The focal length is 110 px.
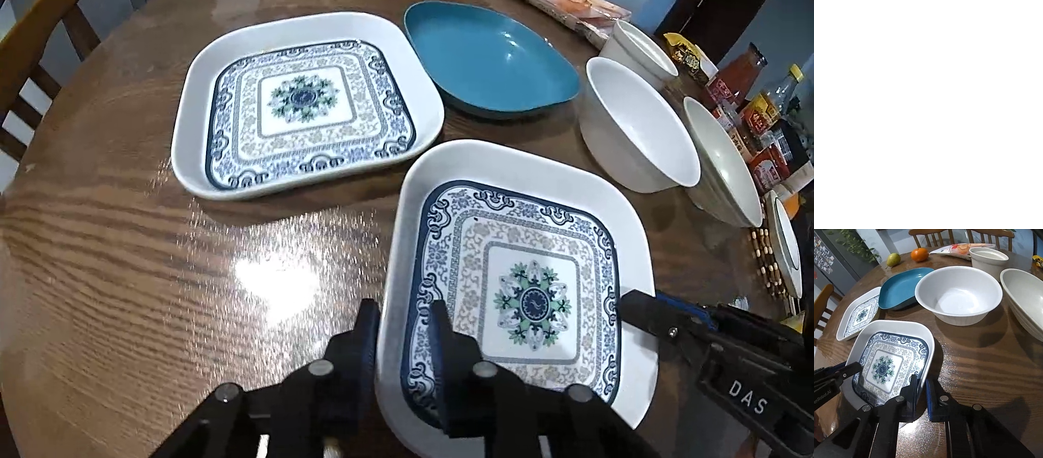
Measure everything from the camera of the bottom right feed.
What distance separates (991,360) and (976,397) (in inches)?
1.90

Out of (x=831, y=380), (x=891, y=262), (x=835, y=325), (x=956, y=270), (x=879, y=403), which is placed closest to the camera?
(x=831, y=380)

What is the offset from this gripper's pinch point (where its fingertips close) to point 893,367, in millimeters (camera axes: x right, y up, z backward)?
(-41, 10, -18)

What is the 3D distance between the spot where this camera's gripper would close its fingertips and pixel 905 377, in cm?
2.3

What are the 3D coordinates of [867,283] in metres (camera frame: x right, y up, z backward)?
(-0.249, 0.259, -0.355)

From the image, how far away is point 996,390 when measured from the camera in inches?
3.92

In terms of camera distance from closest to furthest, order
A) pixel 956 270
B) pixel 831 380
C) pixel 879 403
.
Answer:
1. pixel 831 380
2. pixel 879 403
3. pixel 956 270

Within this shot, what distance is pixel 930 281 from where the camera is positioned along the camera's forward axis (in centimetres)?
15.4

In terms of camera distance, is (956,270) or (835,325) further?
(835,325)

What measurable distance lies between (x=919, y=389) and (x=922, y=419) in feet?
0.132

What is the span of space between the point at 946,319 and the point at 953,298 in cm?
6.7

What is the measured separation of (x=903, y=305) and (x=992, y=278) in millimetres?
152

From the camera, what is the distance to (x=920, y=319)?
0.572 feet

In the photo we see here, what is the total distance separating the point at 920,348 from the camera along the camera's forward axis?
0.146 meters

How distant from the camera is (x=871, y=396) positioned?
0.133 metres

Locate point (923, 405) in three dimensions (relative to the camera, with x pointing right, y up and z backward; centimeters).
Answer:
(-0.5, -7.4, -11.4)

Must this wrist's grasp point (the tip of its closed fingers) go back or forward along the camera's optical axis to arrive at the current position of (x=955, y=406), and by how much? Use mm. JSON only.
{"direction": "back", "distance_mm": 58}

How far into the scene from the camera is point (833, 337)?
252mm

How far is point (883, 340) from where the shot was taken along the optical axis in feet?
0.565

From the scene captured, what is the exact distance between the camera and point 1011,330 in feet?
0.411

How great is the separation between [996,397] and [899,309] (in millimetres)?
203

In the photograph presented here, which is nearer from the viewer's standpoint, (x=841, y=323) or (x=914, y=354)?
(x=914, y=354)

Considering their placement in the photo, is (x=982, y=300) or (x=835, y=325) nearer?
(x=982, y=300)

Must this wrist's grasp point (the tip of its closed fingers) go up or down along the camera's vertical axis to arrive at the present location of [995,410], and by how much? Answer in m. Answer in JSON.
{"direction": "down", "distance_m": 0.031}

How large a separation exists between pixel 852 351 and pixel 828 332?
0.286m

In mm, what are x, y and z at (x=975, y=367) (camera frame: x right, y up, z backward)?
(57, -28, -120)

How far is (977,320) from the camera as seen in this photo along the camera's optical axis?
122 mm
